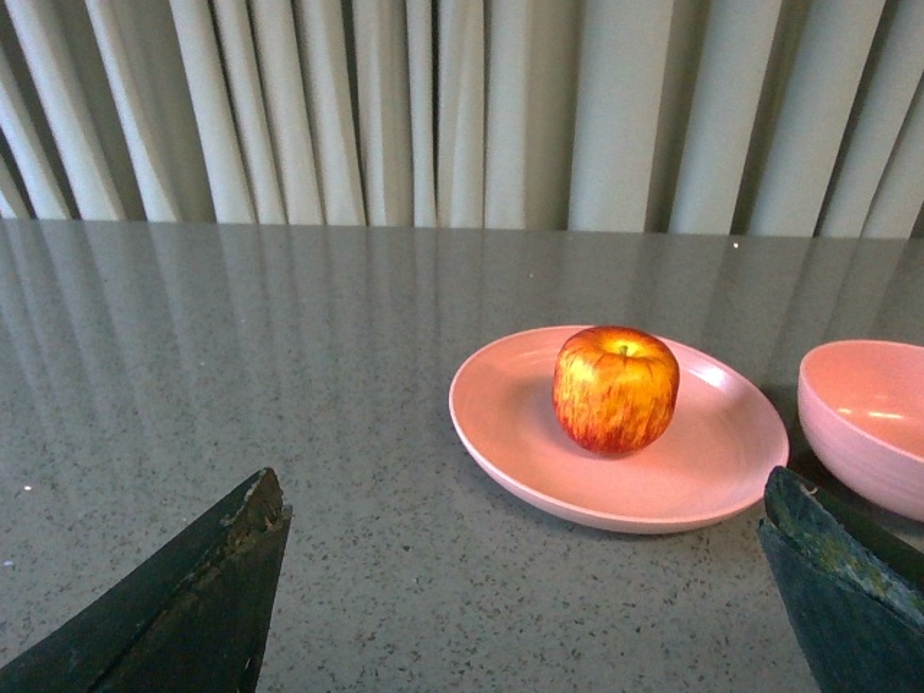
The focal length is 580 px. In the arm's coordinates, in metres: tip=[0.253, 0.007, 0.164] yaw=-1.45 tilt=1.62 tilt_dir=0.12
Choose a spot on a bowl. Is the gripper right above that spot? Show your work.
Bowl: pixel (861, 386)
Where the gripper would land: below the image
Offset right in the image: about 0.248 m
Offset up in the image: about 0.230 m
Image right, in the arm's axes = (cos(yaw), sin(yaw)) = (cos(-1.45), sin(-1.45)) = (0.121, -0.993)
Image up, in the arm's axes = (-sin(yaw), cos(yaw)) = (0.993, 0.121)
Move = offset right * image right + offset up * image up = 0.248 * (0.121, -0.993) + 0.230 * (0.993, 0.121) = (0.258, -0.218) m
New position = tip + move = (0.253, 0.007) + (0.258, -0.218) = (0.511, -0.211) m
Distance to move = sqrt(0.258^2 + (-0.218)^2) = 0.338 m
Lined up (within 0.02 m)? 0.338 >= 0.02, so no
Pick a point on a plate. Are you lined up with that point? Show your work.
Plate: pixel (703, 472)
Where the gripper would land: below the image
Offset right in the image: about 0.133 m
Offset up in the image: about 0.175 m
Image right, in the arm's axes = (cos(yaw), sin(yaw)) = (cos(-1.45), sin(-1.45)) = (0.121, -0.993)
Image up, in the arm's axes = (-sin(yaw), cos(yaw)) = (0.993, 0.121)
Move = offset right * image right + offset up * image up = 0.133 * (0.121, -0.993) + 0.175 * (0.993, 0.121) = (0.190, -0.111) m
New position = tip + move = (0.253, 0.007) + (0.190, -0.111) = (0.443, -0.104) m
Distance to move = sqrt(0.190^2 + (-0.111)^2) = 0.220 m
Lined up (within 0.02 m)? 0.220 >= 0.02, so no
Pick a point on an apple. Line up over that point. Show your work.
Apple: pixel (617, 374)
Where the gripper would land: below the image
Offset right in the image: about 0.076 m
Offset up in the image: about 0.182 m
Image right, in the arm's axes = (cos(yaw), sin(yaw)) = (cos(-1.45), sin(-1.45)) = (0.121, -0.993)
Image up, in the arm's axes = (-sin(yaw), cos(yaw)) = (0.993, 0.121)
Move = offset right * image right + offset up * image up = 0.076 * (0.121, -0.993) + 0.182 * (0.993, 0.121) = (0.190, -0.053) m
New position = tip + move = (0.253, 0.007) + (0.190, -0.053) = (0.443, -0.046) m
Distance to move = sqrt(0.190^2 + (-0.053)^2) = 0.197 m
Lined up before moving (within 0.02 m)? 0.197 >= 0.02, so no
